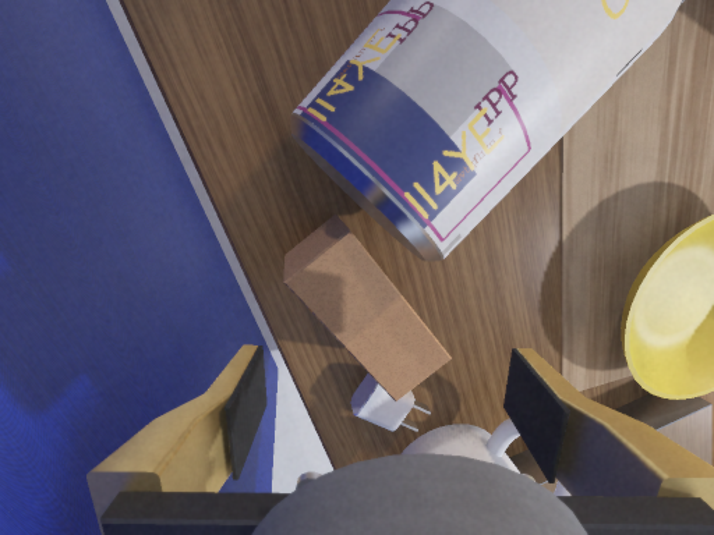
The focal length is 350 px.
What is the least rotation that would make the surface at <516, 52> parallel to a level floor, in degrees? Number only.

4

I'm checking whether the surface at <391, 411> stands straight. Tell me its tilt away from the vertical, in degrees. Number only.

90

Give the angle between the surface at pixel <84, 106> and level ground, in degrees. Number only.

90

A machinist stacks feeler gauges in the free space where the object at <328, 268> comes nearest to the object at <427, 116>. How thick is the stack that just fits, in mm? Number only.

10

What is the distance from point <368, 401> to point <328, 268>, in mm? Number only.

89

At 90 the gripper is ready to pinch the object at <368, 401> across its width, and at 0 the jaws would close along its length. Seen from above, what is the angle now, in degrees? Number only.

32

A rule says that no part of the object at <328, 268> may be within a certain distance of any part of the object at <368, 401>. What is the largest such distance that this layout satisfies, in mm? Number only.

8

